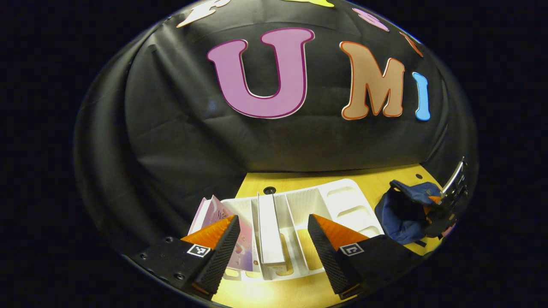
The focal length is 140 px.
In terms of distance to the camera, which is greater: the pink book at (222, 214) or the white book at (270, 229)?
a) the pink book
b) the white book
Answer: a
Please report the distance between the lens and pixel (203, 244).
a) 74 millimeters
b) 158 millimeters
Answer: a
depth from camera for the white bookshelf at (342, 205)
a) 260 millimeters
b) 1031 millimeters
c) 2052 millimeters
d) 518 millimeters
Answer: a
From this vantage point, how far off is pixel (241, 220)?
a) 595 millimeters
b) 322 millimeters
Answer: b
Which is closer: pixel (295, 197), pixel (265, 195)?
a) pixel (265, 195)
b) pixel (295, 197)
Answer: a
